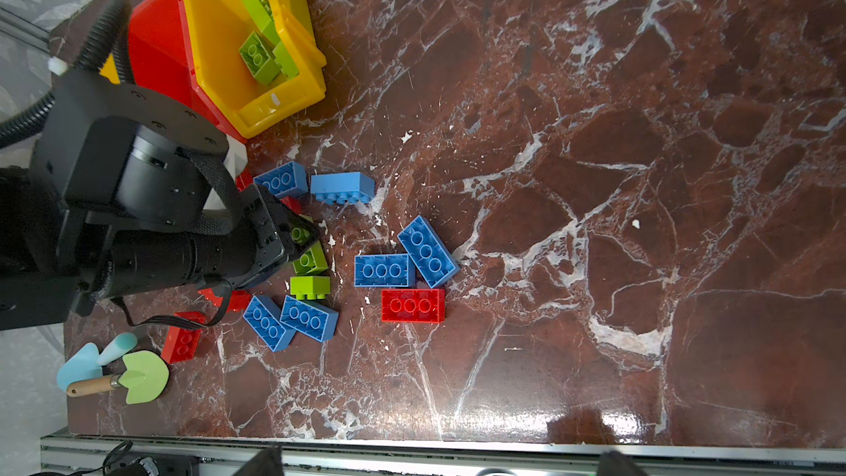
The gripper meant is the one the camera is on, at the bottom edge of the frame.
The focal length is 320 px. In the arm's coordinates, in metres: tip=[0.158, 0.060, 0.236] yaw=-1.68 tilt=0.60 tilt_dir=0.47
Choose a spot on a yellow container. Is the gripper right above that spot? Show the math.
Yellow container: at (255, 106)
Spot straight below the gripper: (516, 342)
Error right in the picture ≈ -0.285 m
Error up in the picture ≈ 0.247 m
Picture right, in the arm's axes = (cos(yaw), sin(yaw)) = (cos(-1.68), sin(-1.68)) = (-0.109, -0.994)
Picture up, in the arm's axes = (-sin(yaw), cos(yaw)) = (0.994, -0.109)
Move = error right · picture right + error up · picture up = -0.285 · (-0.109, -0.994) + 0.247 · (0.994, -0.109) = (0.277, 0.256) m
New position = tip + move = (0.158, 0.060) + (0.277, 0.256) = (0.435, 0.316) m
Distance to move = √(0.277² + 0.256²) = 0.377 m
Lined up (within 0.02 m)? 0.377 ≥ 0.02, so no
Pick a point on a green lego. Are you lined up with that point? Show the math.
Green lego: at (312, 286)
Spot straight below the gripper: (516, 342)
Error right in the picture ≈ -0.217 m
Error up in the picture ≈ 0.053 m
Picture right, in the arm's axes = (cos(yaw), sin(yaw)) = (cos(-1.68), sin(-1.68)) = (-0.109, -0.994)
Picture up, in the arm's axes = (-sin(yaw), cos(yaw)) = (0.994, -0.109)
Move = error right · picture right + error up · picture up = -0.217 · (-0.109, -0.994) + 0.053 · (0.994, -0.109) = (0.076, 0.210) m
New position = tip + move = (0.158, 0.060) + (0.076, 0.210) = (0.234, 0.270) m
Distance to move = √(0.076² + 0.210²) = 0.223 m
Lined up (within 0.02 m)? 0.223 ≥ 0.02, so no
